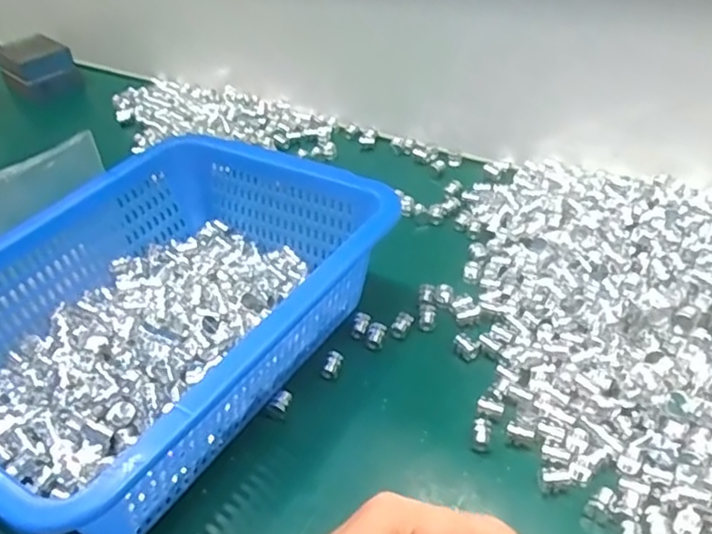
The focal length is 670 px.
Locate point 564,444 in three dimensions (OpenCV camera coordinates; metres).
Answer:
(0.122, 0.104, 0.394)

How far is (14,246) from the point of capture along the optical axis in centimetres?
45.6

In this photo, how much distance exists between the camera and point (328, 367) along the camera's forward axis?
45.7cm

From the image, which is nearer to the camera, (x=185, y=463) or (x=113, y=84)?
(x=185, y=463)

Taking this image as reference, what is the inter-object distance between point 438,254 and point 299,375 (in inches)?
6.67

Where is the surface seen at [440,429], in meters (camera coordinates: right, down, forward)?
(0.053, 0.102, 0.422)

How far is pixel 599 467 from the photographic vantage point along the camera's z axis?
0.383 metres

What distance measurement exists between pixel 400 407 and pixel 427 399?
0.061 feet

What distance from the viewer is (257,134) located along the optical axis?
73.7 centimetres

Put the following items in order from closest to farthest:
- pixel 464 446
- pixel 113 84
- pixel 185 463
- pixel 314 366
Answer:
pixel 185 463 < pixel 464 446 < pixel 314 366 < pixel 113 84

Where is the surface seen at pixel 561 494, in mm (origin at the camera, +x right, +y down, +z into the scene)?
(116, 128, 378)

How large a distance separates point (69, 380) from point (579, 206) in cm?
38.8

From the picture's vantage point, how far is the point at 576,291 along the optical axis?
1.559 feet

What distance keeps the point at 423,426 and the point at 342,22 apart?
485 mm

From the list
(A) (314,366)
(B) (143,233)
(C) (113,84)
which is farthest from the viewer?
(C) (113,84)

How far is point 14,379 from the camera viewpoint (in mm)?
439

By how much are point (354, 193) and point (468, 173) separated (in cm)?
18.8

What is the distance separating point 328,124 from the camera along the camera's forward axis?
74.4 centimetres

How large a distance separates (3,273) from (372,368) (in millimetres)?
259

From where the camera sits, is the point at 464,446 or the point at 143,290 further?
the point at 143,290

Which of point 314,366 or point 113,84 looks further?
point 113,84

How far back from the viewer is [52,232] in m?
0.477

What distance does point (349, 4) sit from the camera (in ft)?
2.387
